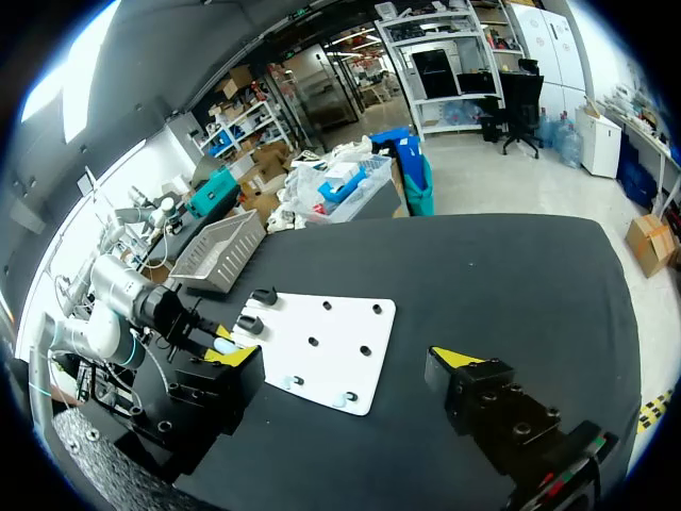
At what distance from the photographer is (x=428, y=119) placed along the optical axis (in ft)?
8.064

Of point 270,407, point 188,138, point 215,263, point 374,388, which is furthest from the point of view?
point 188,138

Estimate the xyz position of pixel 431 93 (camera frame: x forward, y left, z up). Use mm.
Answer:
(1950, -1036, 2095)

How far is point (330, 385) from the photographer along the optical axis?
0.831ft

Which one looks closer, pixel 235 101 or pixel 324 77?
pixel 235 101

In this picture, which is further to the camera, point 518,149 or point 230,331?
point 518,149

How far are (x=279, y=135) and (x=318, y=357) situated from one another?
3.738 meters

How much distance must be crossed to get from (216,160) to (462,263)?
4.222 metres

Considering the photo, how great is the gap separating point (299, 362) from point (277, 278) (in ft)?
0.694

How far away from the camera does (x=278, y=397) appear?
27.3cm

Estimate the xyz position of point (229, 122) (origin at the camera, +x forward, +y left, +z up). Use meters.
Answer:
(3.004, 2.069, 2.576)

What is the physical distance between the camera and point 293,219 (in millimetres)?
1003

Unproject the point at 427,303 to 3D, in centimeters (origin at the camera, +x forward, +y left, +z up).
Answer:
(28.6, -11.0, -5.0)

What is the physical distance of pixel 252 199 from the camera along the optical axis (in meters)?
2.051

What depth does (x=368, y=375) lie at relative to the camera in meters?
0.246

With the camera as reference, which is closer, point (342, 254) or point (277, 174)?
point (342, 254)

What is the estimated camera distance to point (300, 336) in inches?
12.69

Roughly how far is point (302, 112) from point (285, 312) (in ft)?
12.464

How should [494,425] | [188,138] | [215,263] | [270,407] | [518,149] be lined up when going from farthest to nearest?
[188,138]
[518,149]
[215,263]
[270,407]
[494,425]

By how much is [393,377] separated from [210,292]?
0.537 meters

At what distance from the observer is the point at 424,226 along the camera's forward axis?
38.6 cm

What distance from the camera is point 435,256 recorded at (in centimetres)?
33.2

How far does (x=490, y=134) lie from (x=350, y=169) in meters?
2.378
